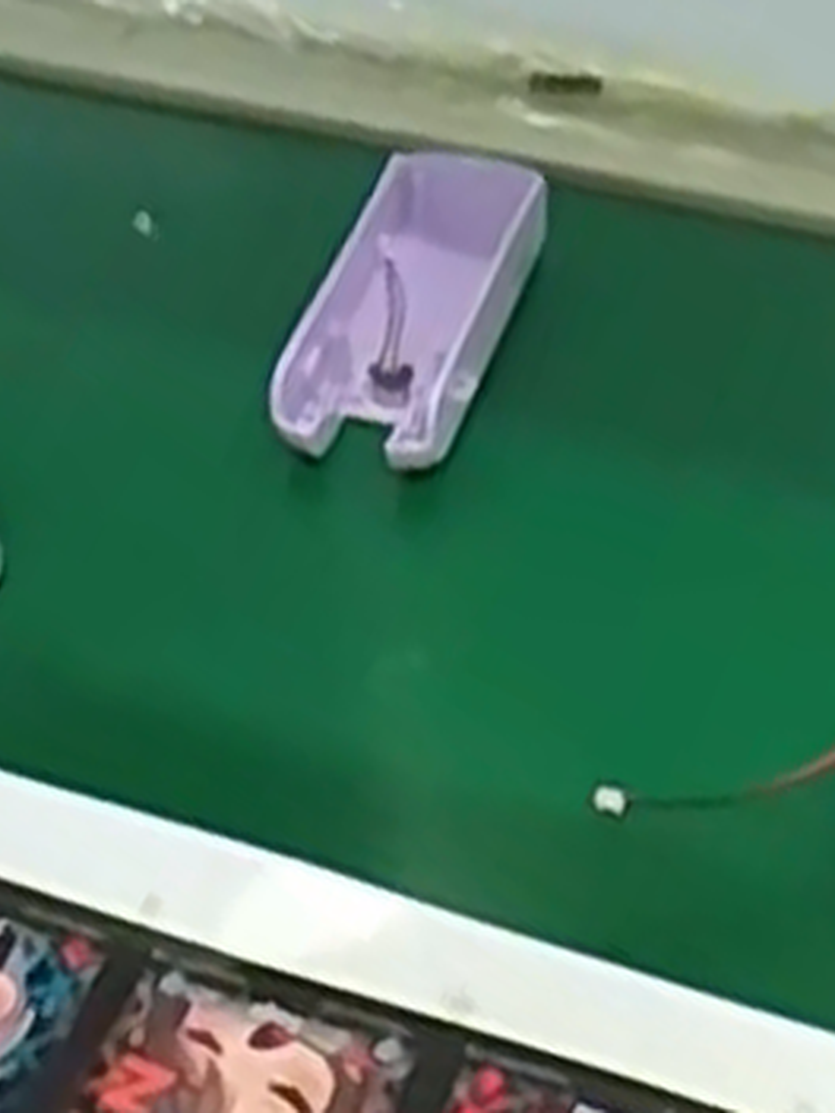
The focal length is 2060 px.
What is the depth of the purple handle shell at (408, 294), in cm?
56.2
